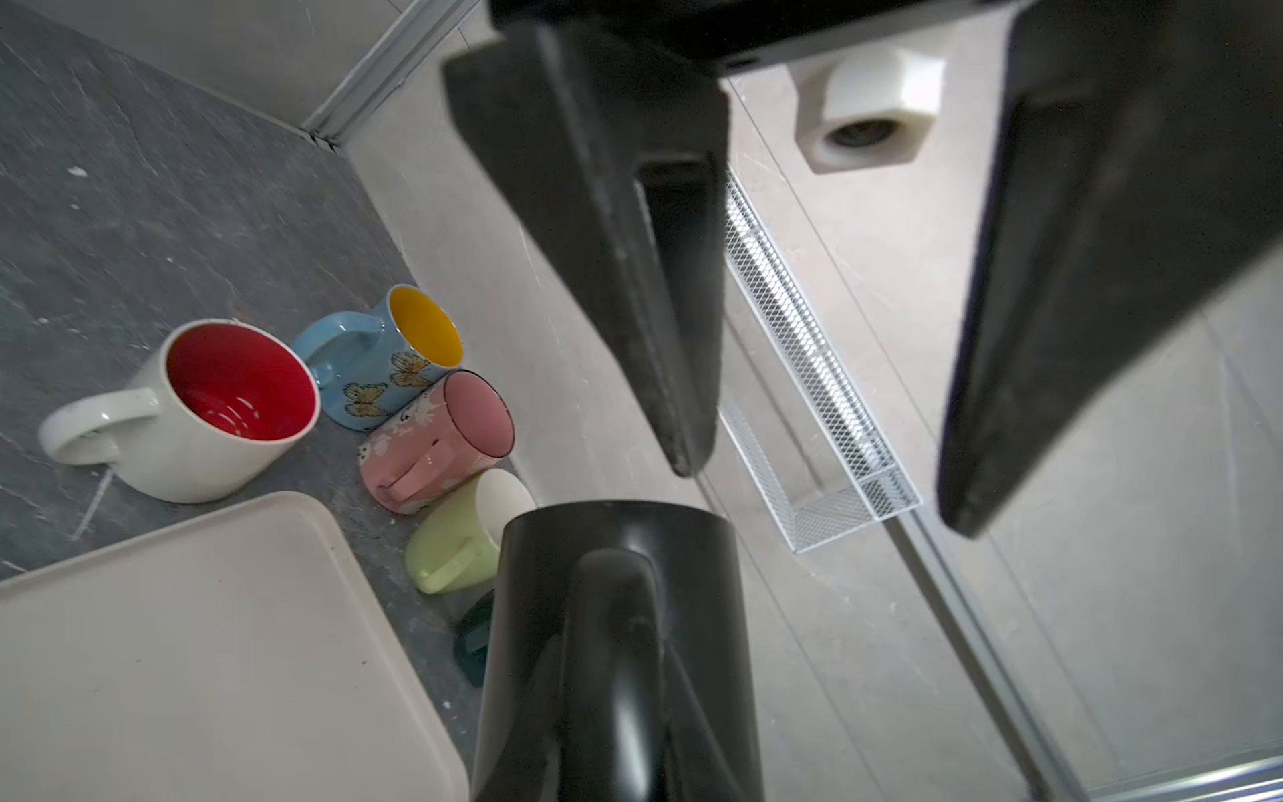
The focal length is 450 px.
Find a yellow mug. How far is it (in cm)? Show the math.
Location: (452, 549)
Endpoints: (424, 592), (515, 476)
Size in the image = √((515 − 424)² + (592 − 476)²) = 147 px
True size ≈ 12.0 cm
Distance = focal length × true size ÷ size in the image = 450 × 12.0 ÷ 147 = 36.7 cm
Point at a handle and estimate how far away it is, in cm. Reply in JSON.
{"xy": [341, 324], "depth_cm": 33.6}
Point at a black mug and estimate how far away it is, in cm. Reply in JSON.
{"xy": [617, 692], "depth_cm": 6.7}
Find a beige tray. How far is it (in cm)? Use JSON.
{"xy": [207, 670], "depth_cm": 25.8}
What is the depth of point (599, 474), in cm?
63.6
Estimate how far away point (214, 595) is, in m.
0.277
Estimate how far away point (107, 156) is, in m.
0.352
